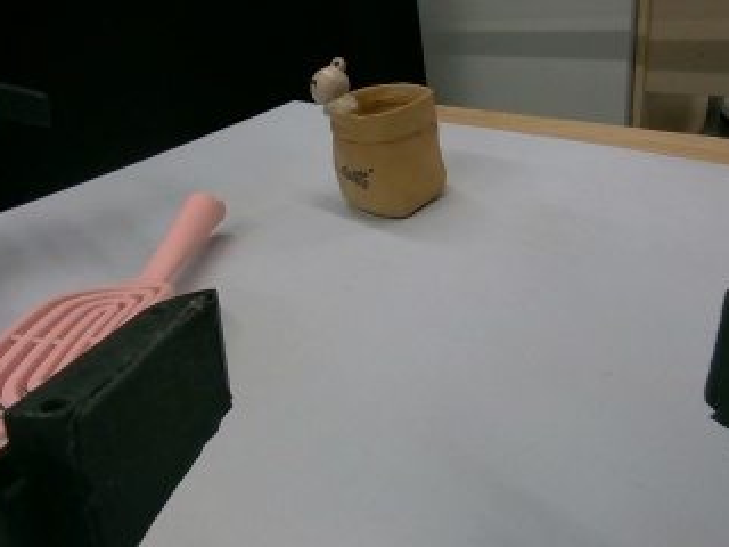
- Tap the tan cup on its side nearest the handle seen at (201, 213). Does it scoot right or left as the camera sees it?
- right
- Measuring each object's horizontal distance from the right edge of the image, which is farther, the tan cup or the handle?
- the handle
